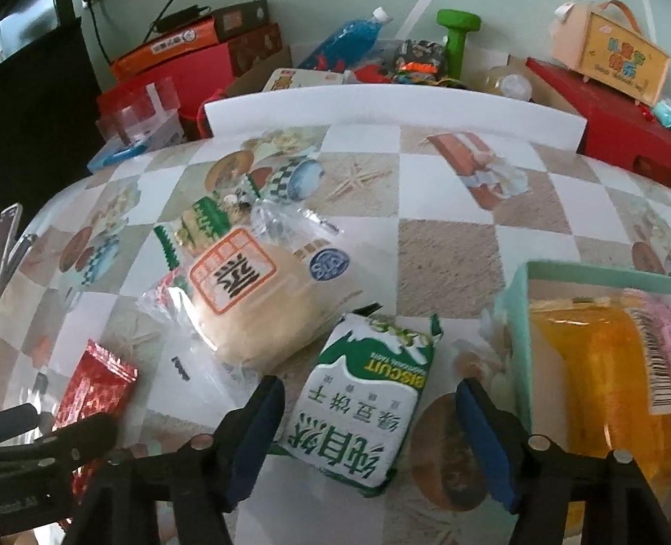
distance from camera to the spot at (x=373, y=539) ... 8.6 cm.
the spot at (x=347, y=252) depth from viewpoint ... 12.8 cm.
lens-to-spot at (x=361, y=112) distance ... 26.4 cm.
